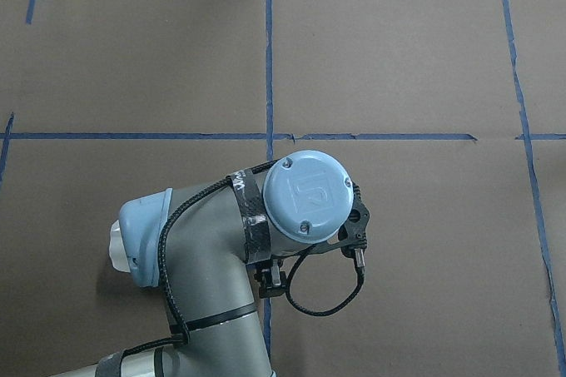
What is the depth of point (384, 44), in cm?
96.1
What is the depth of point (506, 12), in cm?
98.3
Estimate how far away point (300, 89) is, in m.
0.932
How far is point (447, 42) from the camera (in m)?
0.968
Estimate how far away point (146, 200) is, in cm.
48.1
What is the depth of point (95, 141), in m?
0.893
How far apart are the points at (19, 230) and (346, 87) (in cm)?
53.9
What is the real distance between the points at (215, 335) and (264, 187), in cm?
12.7
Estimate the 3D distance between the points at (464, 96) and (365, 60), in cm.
16.7
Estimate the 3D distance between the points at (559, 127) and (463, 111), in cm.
14.9
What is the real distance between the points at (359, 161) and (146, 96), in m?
0.352
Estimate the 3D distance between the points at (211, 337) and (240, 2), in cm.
68.8
